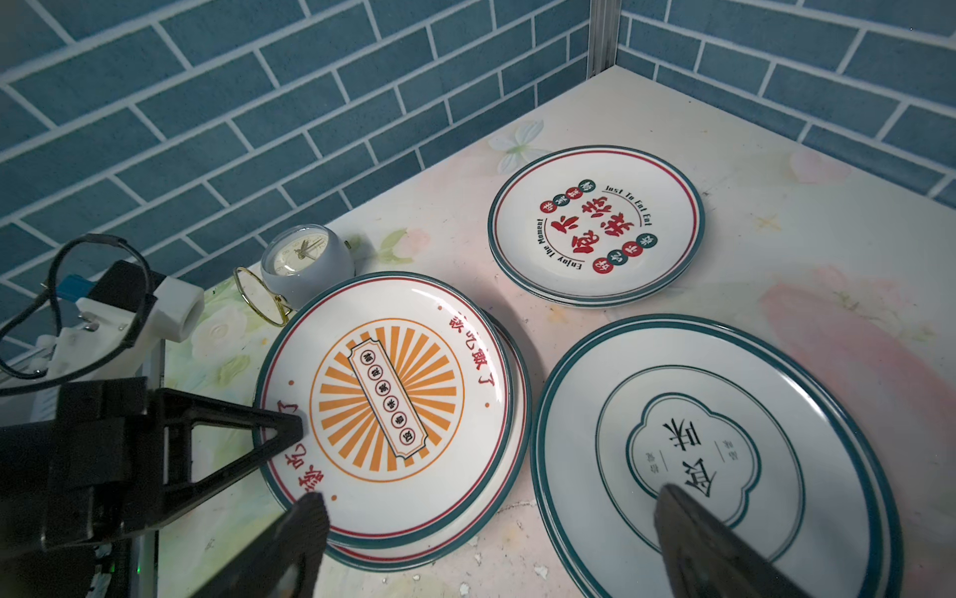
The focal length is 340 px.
Question: sideways offset the racked plate near [390, 368] vs gripper
Answer: left: 0.074 metres

Question: How far to go forward till I'm level with the white teal-rimmed emblem plate near [675, 401]?
Answer: around 0.124 metres

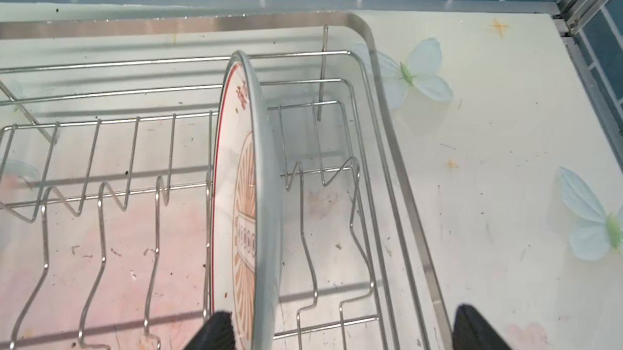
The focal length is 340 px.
Question: sideways offset the dish rack near [52, 302] vs gripper
Answer: left: 0.209 metres

Question: How far to go forward till I'm level with the dish rack near [52, 302]?
Answer: around 0.111 metres

